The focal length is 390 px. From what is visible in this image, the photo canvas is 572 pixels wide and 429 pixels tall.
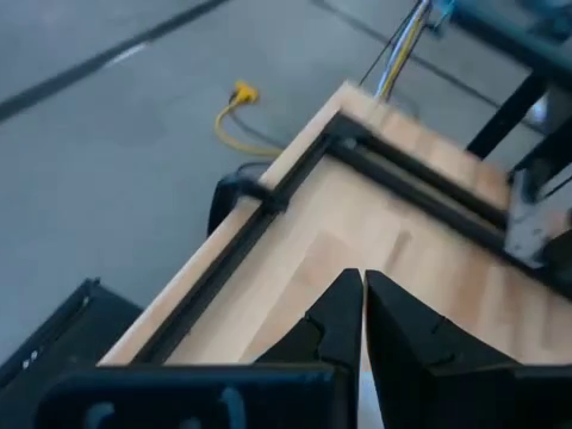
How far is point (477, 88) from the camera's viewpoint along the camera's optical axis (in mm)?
2355

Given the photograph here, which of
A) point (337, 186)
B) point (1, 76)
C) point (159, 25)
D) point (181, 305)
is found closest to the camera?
point (181, 305)

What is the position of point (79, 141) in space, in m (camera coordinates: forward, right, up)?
(1.509, -0.758, 0.271)

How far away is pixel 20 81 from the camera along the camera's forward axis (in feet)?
5.323

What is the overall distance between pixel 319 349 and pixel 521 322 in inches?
19.72

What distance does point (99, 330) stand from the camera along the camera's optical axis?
679mm

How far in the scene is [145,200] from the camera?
1.404 metres

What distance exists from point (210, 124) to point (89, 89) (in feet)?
1.635

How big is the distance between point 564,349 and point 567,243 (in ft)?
0.439

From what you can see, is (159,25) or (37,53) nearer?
(37,53)

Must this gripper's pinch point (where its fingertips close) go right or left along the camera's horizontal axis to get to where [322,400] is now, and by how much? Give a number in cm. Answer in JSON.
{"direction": "left", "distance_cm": 1.9}

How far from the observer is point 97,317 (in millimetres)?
690

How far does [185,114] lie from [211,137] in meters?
0.162

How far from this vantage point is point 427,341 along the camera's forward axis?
0.062 meters

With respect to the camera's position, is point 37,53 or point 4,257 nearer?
point 4,257

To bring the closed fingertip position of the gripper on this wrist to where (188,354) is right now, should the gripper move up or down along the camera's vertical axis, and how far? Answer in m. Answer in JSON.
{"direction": "down", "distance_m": 0.105}

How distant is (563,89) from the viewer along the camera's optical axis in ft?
2.097

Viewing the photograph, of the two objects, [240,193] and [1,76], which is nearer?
[240,193]

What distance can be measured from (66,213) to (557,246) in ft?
4.453

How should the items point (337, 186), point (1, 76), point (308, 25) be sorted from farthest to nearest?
point (308, 25) → point (1, 76) → point (337, 186)

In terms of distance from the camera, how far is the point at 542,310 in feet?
1.550

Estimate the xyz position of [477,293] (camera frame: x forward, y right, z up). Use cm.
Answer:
(46.4, 24.2, -10.0)

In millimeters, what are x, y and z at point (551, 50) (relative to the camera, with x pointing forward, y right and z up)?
(613, 453, 282)

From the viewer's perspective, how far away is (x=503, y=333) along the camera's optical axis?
43.8 cm

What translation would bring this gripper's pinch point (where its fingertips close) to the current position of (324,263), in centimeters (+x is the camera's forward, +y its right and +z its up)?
(33.1, 2.3, -3.6)

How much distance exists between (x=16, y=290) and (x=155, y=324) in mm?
1019

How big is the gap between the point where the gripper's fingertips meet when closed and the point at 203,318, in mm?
295
